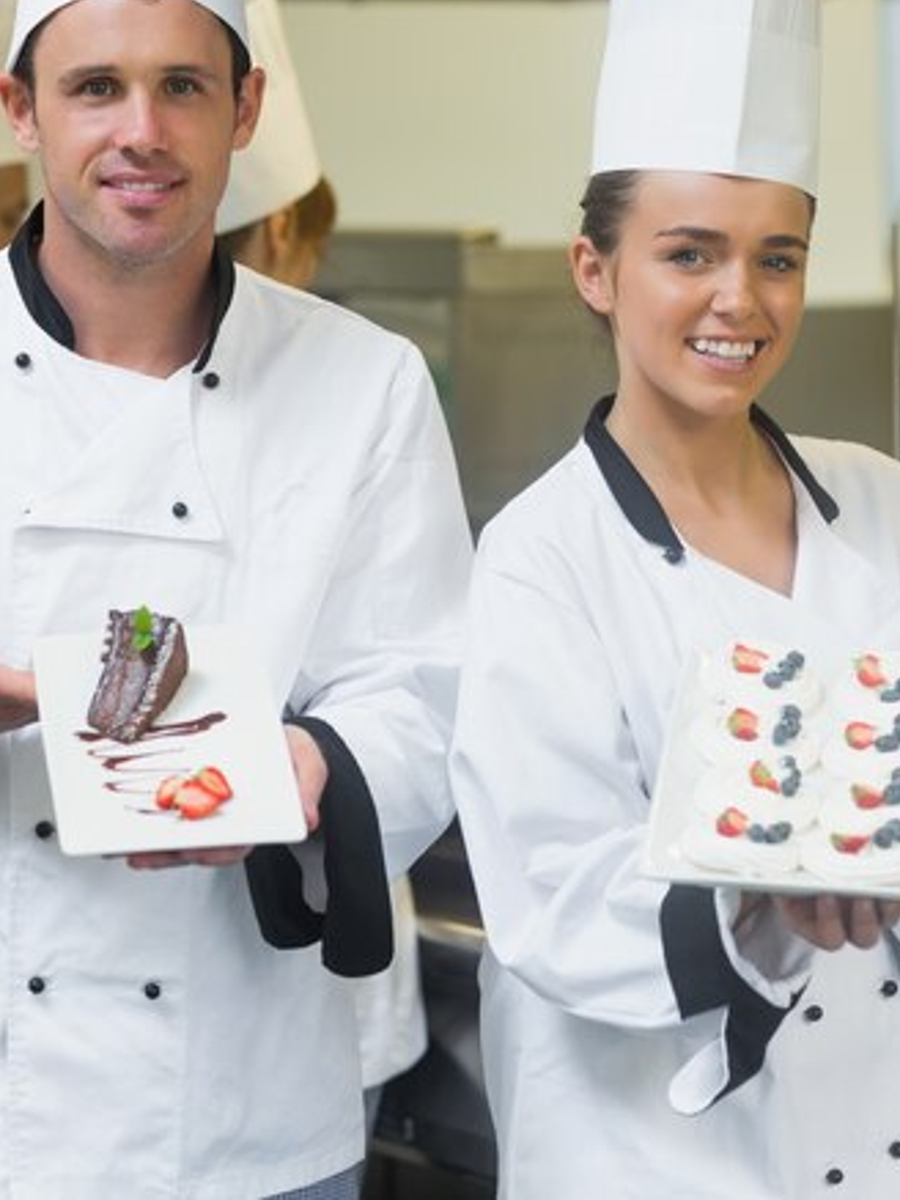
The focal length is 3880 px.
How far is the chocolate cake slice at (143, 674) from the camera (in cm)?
272.9
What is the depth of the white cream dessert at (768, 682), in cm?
263.4
